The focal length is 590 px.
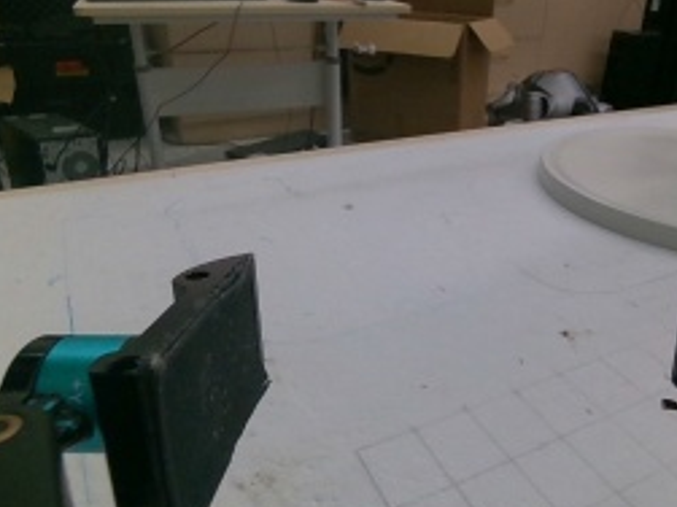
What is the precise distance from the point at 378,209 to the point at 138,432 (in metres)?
0.274

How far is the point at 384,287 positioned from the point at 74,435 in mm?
190

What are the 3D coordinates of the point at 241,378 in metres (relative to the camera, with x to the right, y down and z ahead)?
(-0.015, 0.020, 0.094)

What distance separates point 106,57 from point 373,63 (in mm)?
1057

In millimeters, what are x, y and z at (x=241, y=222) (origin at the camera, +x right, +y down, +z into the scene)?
(-51, -17, 324)

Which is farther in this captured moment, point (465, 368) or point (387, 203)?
point (387, 203)

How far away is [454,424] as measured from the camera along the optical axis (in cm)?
18.1

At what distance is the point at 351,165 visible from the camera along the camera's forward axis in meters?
0.401

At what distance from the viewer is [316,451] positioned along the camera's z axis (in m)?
0.175

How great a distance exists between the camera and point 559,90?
2369 millimetres

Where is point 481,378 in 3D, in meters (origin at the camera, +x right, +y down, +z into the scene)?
(0.050, 0.044, 0.200)

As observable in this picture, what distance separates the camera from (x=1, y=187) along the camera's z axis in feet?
4.784

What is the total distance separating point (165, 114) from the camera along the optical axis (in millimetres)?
1910

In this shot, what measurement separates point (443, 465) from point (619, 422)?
0.060m

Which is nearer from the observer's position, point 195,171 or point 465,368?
point 465,368

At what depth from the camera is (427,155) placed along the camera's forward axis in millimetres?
422

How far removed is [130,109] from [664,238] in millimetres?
2348

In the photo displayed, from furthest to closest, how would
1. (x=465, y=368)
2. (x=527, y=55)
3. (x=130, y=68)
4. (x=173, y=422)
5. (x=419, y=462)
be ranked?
(x=527, y=55) > (x=130, y=68) > (x=465, y=368) > (x=419, y=462) > (x=173, y=422)

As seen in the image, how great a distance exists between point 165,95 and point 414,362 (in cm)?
183.1

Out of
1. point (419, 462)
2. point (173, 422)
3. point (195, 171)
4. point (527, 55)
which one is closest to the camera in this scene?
point (173, 422)

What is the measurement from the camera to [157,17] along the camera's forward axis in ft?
4.802

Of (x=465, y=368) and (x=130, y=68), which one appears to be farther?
(x=130, y=68)

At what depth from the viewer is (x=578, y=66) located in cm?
308.2
